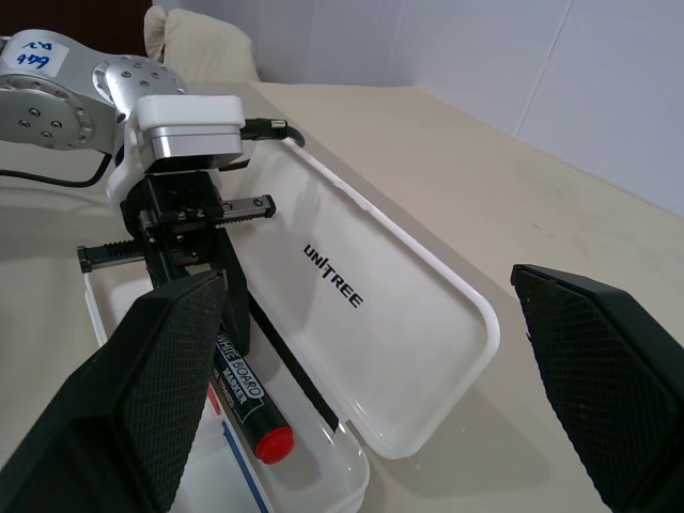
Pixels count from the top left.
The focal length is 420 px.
In this image, the depth of pixel (356,269) is roughly 231 mm.
Of the pair pixel (547,246) and pixel (237,421), the one farther out is pixel (547,246).
The estimated depth of pixel (391,400) from the camera is 208 mm.
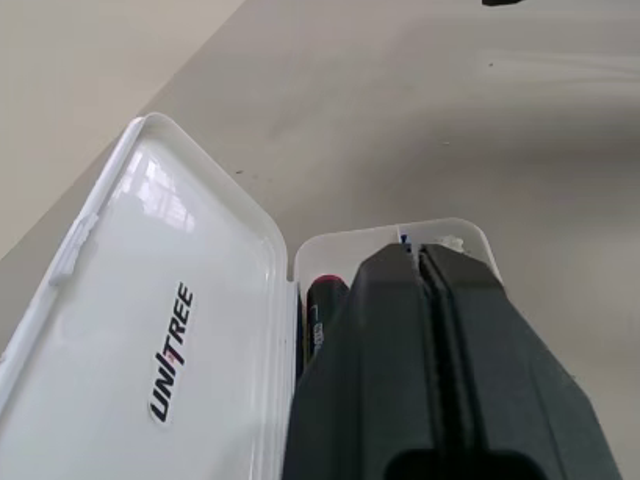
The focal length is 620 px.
In this image, the depth of pixel (255,404) is roughly 216 mm.
Of the pair pixel (388,293) and pixel (359,105), the one farther out is pixel (359,105).
The estimated depth of pixel (157,397) from the camera is 176 mm.
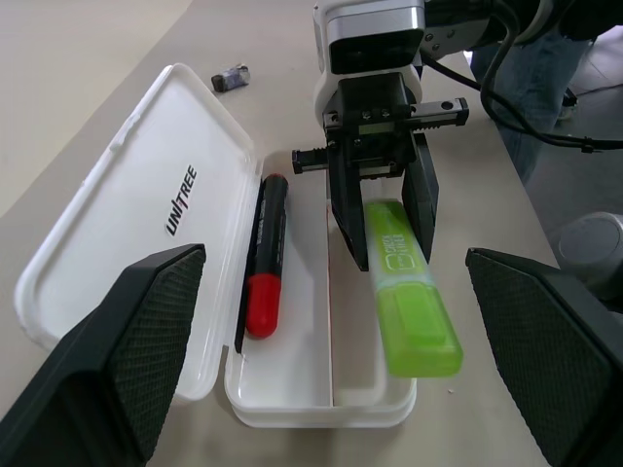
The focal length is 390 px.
In this image, the depth of pixel (518,337) is roughly 78 mm.
Of the pair pixel (531,413) and pixel (382,445), the one farther out is pixel (382,445).
The estimated depth of pixel (98,191) from the camera is 150 mm.
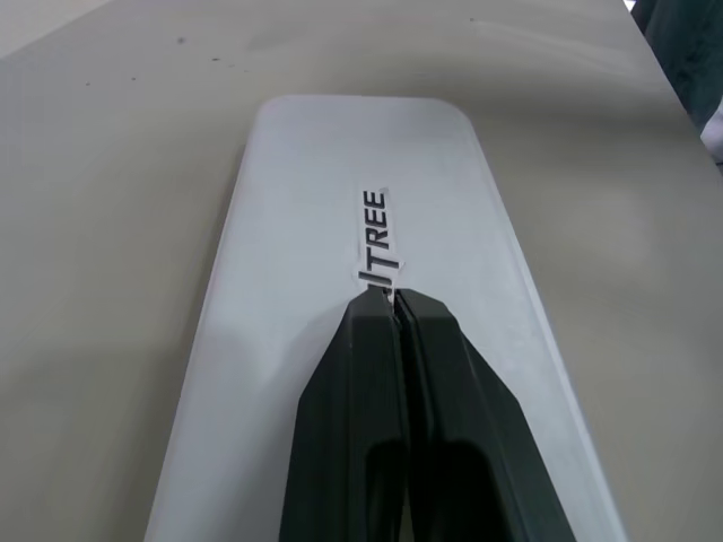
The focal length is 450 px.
In this image, the depth of pixel (510,360) is roughly 95 mm.
Of the pair pixel (240,77) and pixel (293,372), the one farther out is pixel (240,77).
The estimated depth of pixel (253,453) from the camera is 81 mm.
